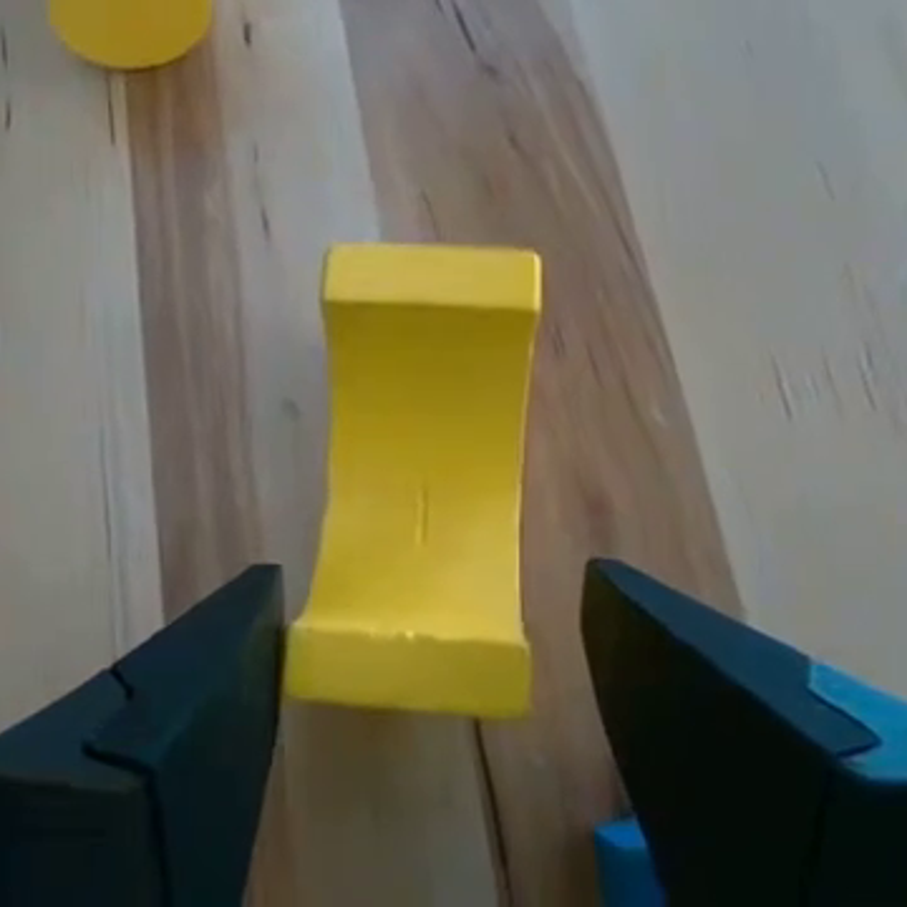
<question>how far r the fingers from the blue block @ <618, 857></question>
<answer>approx. 4.3 cm</answer>
